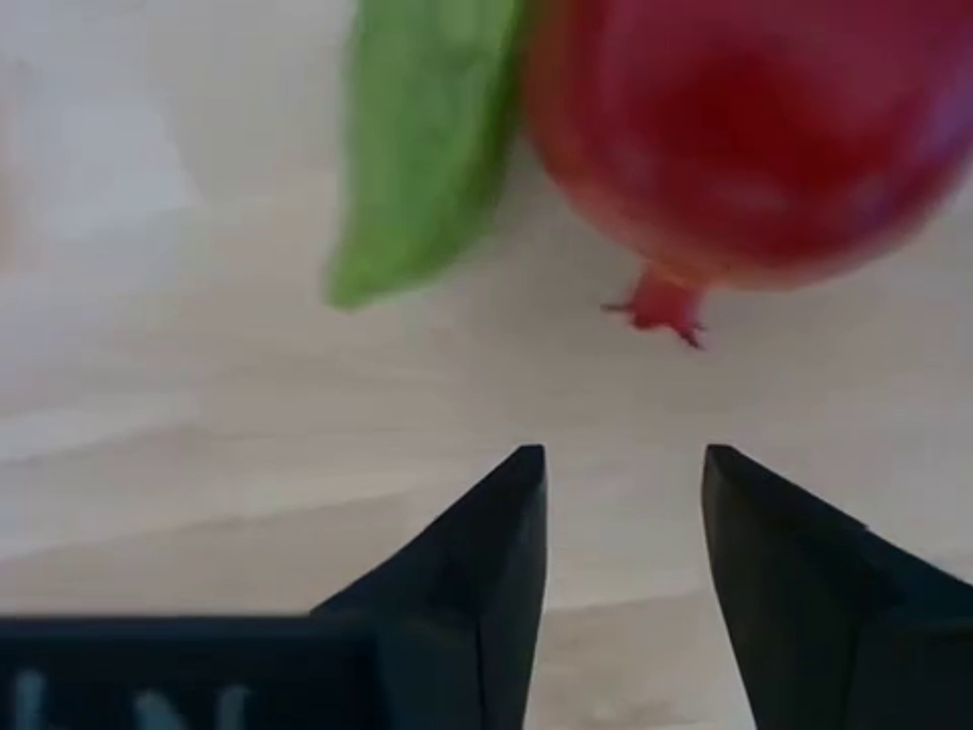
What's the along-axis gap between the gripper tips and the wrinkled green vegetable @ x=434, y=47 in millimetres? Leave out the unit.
45
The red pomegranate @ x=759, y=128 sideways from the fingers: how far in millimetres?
right: 17
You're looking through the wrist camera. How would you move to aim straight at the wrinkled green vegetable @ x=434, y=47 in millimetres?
left: 36 / up: 68
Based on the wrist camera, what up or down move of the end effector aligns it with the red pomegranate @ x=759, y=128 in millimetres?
up: 54
